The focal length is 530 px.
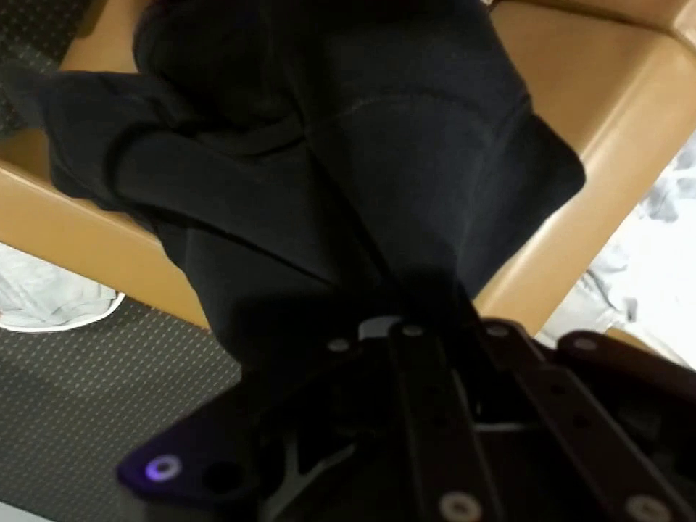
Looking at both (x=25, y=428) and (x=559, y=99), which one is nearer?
(x=559, y=99)

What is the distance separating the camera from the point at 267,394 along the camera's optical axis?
0.10m

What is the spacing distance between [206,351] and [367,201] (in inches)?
61.09

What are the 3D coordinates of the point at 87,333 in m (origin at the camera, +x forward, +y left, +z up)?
(1.491, 0.741, -0.205)

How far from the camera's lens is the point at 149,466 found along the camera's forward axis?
0.09 m

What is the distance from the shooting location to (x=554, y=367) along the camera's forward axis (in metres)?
0.11

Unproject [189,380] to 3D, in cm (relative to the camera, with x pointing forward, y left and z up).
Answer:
(163.5, 49.2, -37.2)

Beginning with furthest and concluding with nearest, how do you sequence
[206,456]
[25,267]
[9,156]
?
[25,267] → [9,156] → [206,456]

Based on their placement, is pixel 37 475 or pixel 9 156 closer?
pixel 9 156

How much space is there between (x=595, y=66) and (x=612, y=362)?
0.70m

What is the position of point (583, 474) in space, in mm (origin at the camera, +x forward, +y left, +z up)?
(78, -34, -31)

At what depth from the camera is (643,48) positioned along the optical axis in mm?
675

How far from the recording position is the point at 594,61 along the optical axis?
70.7cm

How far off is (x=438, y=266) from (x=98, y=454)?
70.97 inches

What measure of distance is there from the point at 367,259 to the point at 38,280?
3.793ft

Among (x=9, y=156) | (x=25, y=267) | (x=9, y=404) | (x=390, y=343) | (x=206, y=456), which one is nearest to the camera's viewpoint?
(x=206, y=456)

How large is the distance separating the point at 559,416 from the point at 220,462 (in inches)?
2.28

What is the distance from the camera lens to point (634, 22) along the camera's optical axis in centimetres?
69.6

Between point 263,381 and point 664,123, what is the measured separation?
753 mm

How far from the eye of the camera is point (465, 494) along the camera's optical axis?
0.07 metres

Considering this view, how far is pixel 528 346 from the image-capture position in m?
0.13

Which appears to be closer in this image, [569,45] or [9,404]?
[569,45]

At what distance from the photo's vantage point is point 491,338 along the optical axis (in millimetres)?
130
